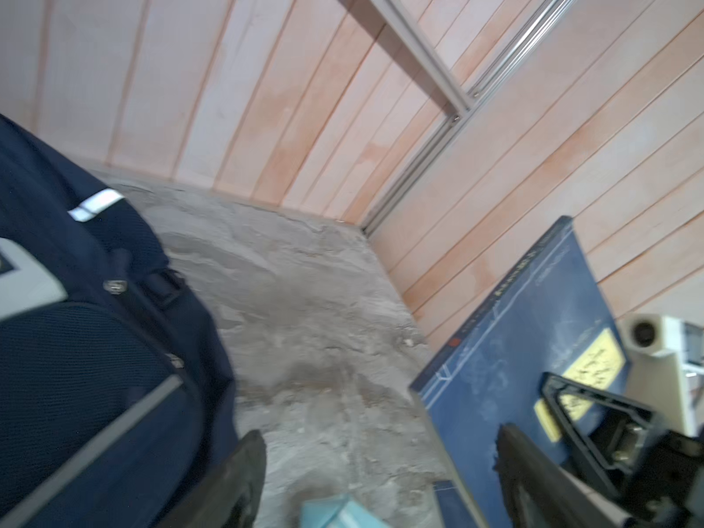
Operator: If an object at the centre and the yellow label at (x=599, y=364) were listed from left to right, would the yellow label at (x=599, y=364) be listed before or after the centre object?
(a) before
(b) after
Robot: b
Operator: Which side of the bag at (x=100, y=376) would you tap to send it toward the middle of the picture, left or right?
(a) left
(b) right
Robot: a
Operator: To push the bag at (x=100, y=376) aside, should the gripper travel along the right or left part of the frame?
(a) right
(b) left
Robot: b
Operator: From which side should air be blown at the yellow label at (x=599, y=364) to move it away from the photo's middle, right or left?
(a) right
(b) left
Robot: b
